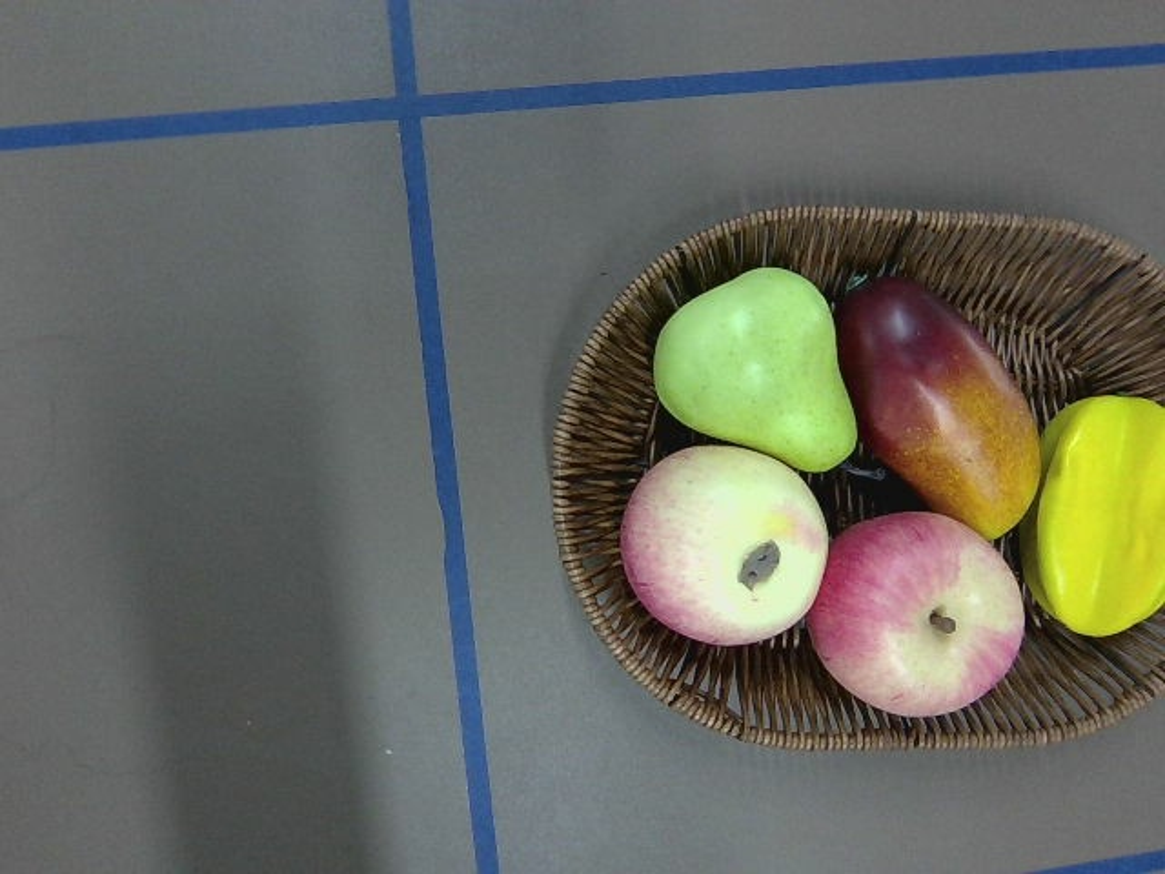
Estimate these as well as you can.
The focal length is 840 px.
Which direction on screen, down or up, brings the wicker basket near (1062, 295) to the apple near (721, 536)?
down

the spot where the green pear near (747, 355) is: what camera-relative move (left/right, up/down, forward/back) gets the wicker basket near (1062, 295) there? Answer in mm.
left: 157 millimeters; down: 33 millimeters; back: 63 millimeters

Tell me whether the wicker basket near (1062, 295) is left or right of the apple in the image.
right

If the robot picked up the red mango, which horizontal direction would it need to carry it to reach the green pear?
left

